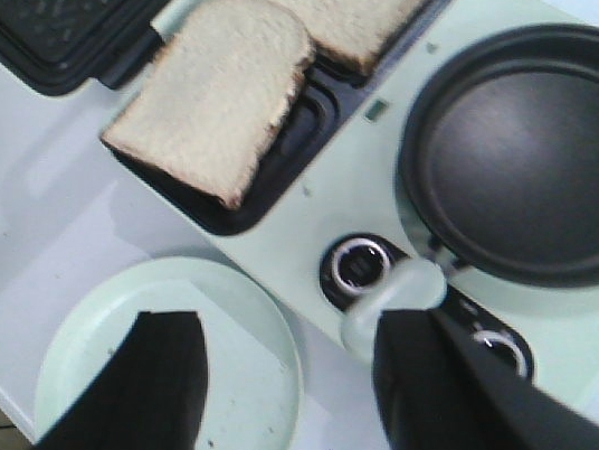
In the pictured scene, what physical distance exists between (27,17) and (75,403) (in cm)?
30.5

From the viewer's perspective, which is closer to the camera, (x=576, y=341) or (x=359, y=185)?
(x=576, y=341)

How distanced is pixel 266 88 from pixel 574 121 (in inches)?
7.47

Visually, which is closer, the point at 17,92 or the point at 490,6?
the point at 490,6

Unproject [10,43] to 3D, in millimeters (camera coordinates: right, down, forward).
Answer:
(-171, -107, 318)

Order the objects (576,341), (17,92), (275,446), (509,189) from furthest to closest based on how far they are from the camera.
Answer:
(17,92) > (275,446) > (509,189) > (576,341)

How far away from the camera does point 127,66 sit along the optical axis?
0.38m

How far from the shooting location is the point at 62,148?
0.45 meters

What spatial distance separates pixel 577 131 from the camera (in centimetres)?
34.1

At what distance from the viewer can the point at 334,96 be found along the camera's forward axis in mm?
358

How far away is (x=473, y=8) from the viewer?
0.36 metres

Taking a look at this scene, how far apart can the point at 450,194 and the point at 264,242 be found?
4.60 inches

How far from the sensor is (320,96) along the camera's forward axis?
36.2 centimetres

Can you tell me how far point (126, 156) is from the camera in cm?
36.8

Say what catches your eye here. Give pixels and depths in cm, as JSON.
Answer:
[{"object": "silver knob", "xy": [359, 268], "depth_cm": 31.1}]

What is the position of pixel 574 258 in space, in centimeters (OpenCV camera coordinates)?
(15.4, 1.8, 31.8)

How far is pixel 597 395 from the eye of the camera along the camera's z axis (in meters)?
0.35

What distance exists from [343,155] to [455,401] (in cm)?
26.8
